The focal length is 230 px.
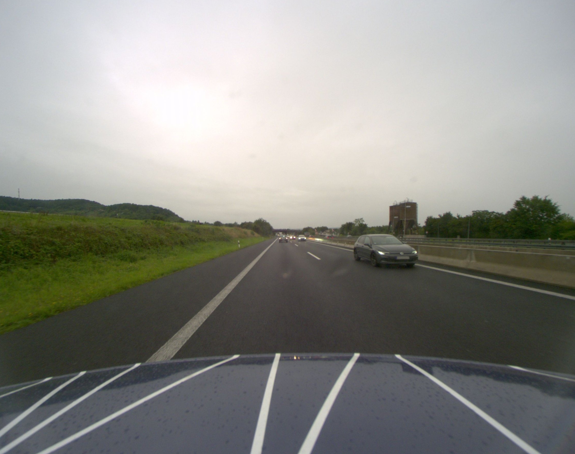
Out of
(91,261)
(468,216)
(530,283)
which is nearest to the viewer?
(530,283)

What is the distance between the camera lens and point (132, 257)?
12.8 m

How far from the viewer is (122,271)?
10877 millimetres

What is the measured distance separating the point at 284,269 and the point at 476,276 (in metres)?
7.40

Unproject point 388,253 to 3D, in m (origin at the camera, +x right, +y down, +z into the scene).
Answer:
(4.68, 1.28, 11.10)

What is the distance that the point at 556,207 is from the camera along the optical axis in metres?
58.6

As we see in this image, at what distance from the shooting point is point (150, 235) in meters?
18.2

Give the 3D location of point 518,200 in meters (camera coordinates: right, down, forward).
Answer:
(60.01, -6.77, 64.05)

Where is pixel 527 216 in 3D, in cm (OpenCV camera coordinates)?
(5877, -243, 6028)

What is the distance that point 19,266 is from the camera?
7851 millimetres

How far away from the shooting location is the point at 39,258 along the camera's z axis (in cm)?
887

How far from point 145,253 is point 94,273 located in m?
5.91

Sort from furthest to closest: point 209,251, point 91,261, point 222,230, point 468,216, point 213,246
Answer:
point 468,216
point 222,230
point 213,246
point 209,251
point 91,261

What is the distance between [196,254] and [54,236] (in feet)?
36.0

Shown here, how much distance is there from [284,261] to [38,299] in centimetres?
1056

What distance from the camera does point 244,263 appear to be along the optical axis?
1387 cm

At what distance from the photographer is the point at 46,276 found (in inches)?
320

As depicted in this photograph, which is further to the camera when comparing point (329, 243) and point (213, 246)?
point (329, 243)

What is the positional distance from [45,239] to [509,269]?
1820 centimetres

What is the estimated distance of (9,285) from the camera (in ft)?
22.2

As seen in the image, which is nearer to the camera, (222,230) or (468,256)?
(468,256)

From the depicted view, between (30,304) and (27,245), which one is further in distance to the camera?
(27,245)

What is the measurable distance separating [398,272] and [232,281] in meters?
6.66
